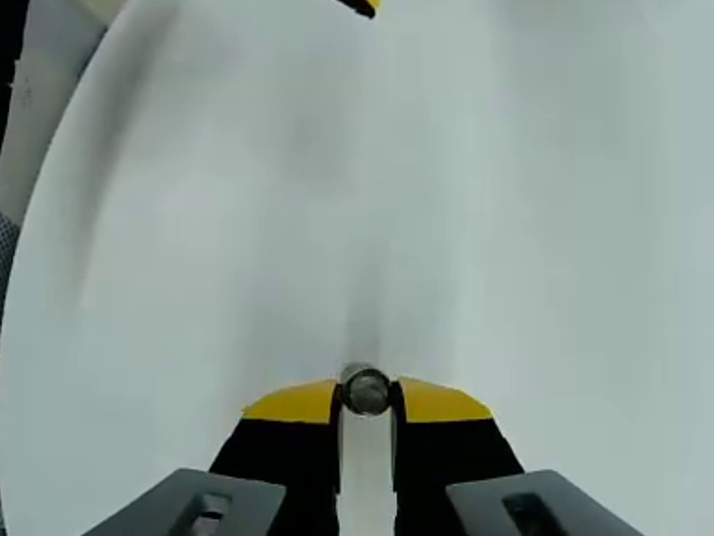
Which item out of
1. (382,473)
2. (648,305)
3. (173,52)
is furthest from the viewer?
(173,52)

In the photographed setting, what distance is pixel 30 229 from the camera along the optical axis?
17.0 cm

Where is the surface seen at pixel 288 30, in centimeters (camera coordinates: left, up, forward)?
(4.2, 14.4, 20.7)

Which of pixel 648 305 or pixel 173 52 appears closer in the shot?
pixel 648 305

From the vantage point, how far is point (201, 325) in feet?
0.548

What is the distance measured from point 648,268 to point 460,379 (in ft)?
0.431

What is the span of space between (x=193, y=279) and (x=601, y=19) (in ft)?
1.158

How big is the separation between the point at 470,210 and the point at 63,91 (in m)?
0.276

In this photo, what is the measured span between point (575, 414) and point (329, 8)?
10.89 inches

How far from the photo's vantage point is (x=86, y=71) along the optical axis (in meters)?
0.196

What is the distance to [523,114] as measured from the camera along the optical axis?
0.658 feet

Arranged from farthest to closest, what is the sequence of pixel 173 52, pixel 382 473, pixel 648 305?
pixel 173 52 > pixel 648 305 > pixel 382 473

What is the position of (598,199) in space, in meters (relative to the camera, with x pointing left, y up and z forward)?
(-0.137, 0.035, 0.191)

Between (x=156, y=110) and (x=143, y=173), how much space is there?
0.134ft

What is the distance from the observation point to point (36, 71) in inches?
6.87

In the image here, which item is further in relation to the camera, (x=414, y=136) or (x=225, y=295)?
(x=414, y=136)

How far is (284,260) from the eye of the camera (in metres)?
0.176

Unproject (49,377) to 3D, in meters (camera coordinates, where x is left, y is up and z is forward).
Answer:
(0.159, -0.064, 0.154)

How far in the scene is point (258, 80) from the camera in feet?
0.646

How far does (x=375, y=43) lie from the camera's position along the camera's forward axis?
0.678 feet

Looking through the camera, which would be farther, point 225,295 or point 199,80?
point 199,80

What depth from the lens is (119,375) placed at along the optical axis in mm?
159

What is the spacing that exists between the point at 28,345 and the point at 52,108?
15.9 cm
